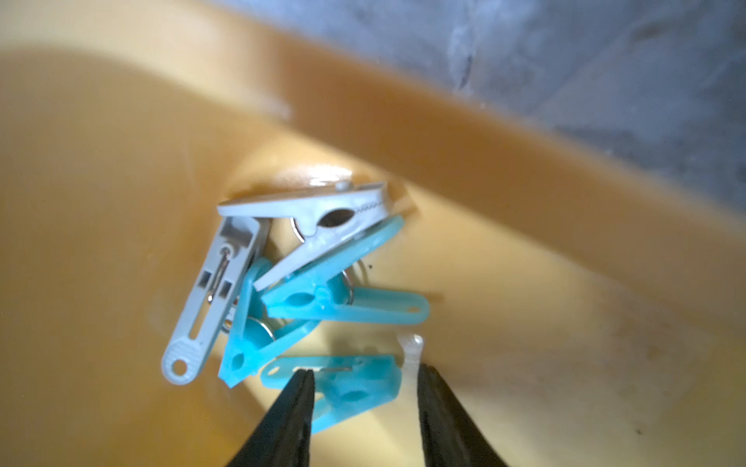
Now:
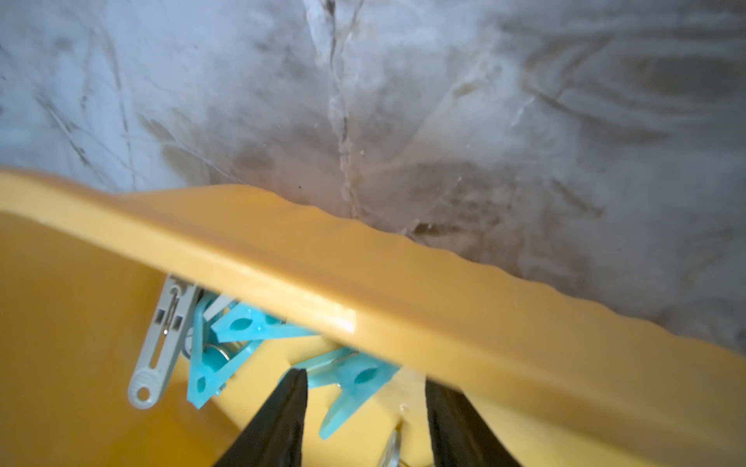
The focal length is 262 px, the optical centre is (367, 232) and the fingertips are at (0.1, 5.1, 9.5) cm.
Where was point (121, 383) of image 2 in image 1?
[153, 352]
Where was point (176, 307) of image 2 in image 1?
[225, 270]
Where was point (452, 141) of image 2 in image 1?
[611, 101]
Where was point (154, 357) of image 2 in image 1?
[194, 326]
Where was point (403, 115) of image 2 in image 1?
[550, 61]
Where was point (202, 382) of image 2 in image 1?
[239, 359]
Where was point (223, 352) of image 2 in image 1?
[266, 328]
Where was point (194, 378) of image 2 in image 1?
[230, 354]
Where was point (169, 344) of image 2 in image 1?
[214, 314]
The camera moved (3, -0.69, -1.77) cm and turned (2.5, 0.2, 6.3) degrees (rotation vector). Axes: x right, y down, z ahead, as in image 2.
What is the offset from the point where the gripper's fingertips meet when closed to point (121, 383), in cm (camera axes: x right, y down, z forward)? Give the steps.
Same point in image 1: (153, 352)
Lens distortion: small
Corrected for the turn = (153, 352) rotated by (-2.5, -0.2, -6.3) degrees = (162, 390)
Disparity in x = 162 - 121 = 41 px
Pixels from centre = 162 - 367 = -205 px
Depth = (focal length · move right - pixels from centre · move ahead) / disparity = (262 · 3 - (-205) · (-1.77)) / 41 = (786 - 362.85) / 41 = 423.15 / 41 = 10.3 cm
Right of the camera ≈ -9.7 cm
Down from the camera ≈ 5.6 cm
From the fingertips = (right, down, depth) - fingertips = (-9.7, 5.6, 10.3) - (0.1, 5.1, 9.5) = (-9.8, 0.5, 0.8) cm
Between the fingers? no
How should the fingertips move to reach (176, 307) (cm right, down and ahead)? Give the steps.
Same point in image 1: (225, 270)
Lens distortion: small
Corrected for the turn = (225, 270) rotated by (-2.5, -0.2, -6.3) degrees = (228, 297)
Disparity in x = 228 - 176 = 52 px
Pixels from centre = 228 - 367 = -139 px
Depth = (focal length · move right - pixels from centre · move ahead) / disparity = (262 · 3 - (-139) · (-1.77)) / 52 = (786 - 246.03) / 52 = 539.97 / 52 = 10.4 cm
Right of the camera ≈ -7.6 cm
Down from the camera ≈ 2.8 cm
From the fingertips = (right, down, depth) - fingertips = (-7.6, 2.8, 10.4) - (0.1, 5.1, 9.5) = (-7.7, -2.3, 0.9) cm
Between the fingers? no
